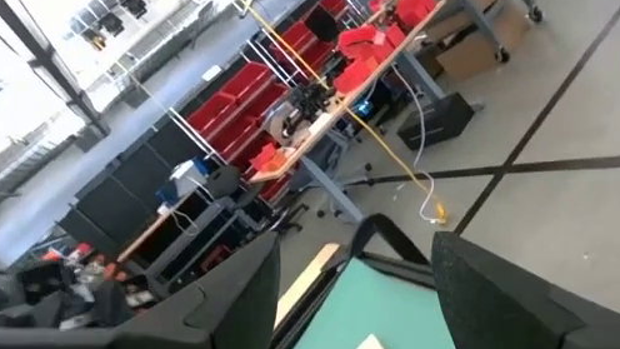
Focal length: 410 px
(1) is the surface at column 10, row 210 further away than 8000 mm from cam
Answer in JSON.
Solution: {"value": false}
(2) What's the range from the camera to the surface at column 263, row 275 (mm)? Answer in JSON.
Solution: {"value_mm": 83}
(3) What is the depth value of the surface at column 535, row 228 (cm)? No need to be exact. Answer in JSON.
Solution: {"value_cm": 165}
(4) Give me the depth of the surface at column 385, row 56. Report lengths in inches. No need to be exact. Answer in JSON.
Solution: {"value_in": 105}
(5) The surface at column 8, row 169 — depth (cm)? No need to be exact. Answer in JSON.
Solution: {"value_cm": 385}
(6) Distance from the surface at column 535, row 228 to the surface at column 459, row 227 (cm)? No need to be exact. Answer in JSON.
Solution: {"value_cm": 44}
